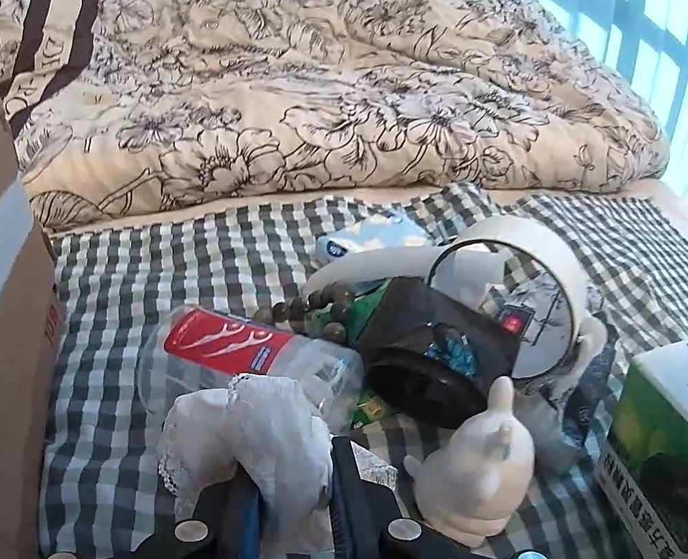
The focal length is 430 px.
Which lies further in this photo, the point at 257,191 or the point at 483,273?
the point at 257,191

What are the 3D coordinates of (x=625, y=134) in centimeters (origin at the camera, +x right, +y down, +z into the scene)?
(37.0, -20.1, 44.6)

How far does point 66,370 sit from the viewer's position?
211 millimetres

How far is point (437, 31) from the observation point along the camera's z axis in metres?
0.556

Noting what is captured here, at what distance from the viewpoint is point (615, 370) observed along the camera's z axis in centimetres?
24.0

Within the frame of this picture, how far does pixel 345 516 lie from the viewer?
0.080 m

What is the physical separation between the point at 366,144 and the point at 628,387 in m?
0.306

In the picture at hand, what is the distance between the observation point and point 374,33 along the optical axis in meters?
0.591

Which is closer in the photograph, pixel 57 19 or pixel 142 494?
pixel 142 494

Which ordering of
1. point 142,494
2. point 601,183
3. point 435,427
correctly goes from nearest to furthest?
1. point 142,494
2. point 435,427
3. point 601,183

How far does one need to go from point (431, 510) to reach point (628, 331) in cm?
23.1

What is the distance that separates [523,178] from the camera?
1.433 ft

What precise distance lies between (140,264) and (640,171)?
60.2 centimetres

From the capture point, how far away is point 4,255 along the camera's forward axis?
149 mm

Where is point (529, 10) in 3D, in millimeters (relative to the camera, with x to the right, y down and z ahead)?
(353, -507, 621)

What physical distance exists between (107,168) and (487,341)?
337mm

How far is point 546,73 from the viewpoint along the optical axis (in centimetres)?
53.5

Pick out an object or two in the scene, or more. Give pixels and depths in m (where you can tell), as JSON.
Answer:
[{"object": "bunched white lace cloth", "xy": [254, 442]}, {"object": "clear bottle", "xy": [241, 356]}, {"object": "checked bed sheet", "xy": [171, 255], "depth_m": 0.308}]
